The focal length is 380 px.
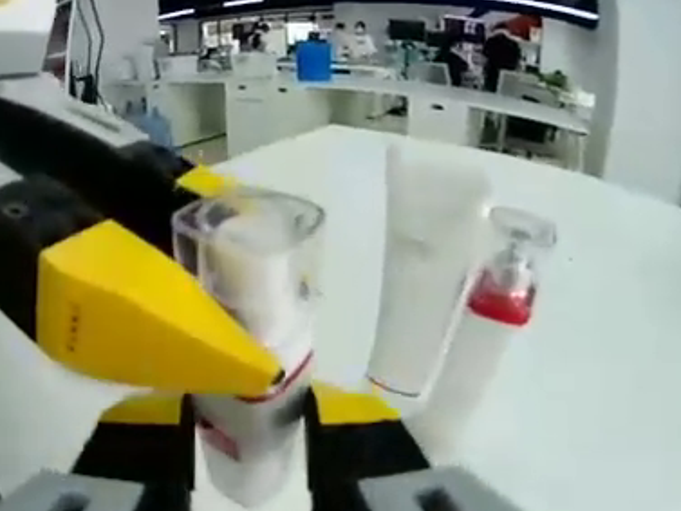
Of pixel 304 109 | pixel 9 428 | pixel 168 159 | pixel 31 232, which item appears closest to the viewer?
pixel 31 232

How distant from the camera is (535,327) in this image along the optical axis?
1.192 feet

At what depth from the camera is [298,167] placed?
0.769 meters

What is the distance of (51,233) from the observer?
0.053 meters

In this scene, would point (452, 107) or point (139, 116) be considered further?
point (139, 116)

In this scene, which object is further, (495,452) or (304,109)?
(304,109)

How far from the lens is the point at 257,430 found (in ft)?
0.319

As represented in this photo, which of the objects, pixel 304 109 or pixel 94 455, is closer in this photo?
pixel 94 455

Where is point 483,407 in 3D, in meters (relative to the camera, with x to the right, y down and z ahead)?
(0.121, 0.122, 0.276)

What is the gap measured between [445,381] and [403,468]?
0.159m

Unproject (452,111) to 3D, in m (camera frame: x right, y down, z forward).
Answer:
(0.725, -0.854, 2.154)

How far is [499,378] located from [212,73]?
3.553 metres

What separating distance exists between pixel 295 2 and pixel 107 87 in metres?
3.104

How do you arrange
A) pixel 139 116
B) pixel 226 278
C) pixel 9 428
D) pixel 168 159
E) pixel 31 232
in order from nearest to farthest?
pixel 31 232 < pixel 226 278 < pixel 168 159 < pixel 9 428 < pixel 139 116

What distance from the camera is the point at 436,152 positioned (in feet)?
3.110

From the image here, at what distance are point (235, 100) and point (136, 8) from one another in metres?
2.330

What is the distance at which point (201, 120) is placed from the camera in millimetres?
3541

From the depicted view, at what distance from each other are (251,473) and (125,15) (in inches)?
192.32

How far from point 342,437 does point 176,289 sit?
0.053 meters

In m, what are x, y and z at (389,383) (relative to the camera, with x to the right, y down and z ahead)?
(0.036, 0.086, 0.247)

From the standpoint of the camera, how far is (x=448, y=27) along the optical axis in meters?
4.041

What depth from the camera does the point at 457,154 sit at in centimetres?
95.0

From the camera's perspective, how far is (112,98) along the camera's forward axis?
342.3cm
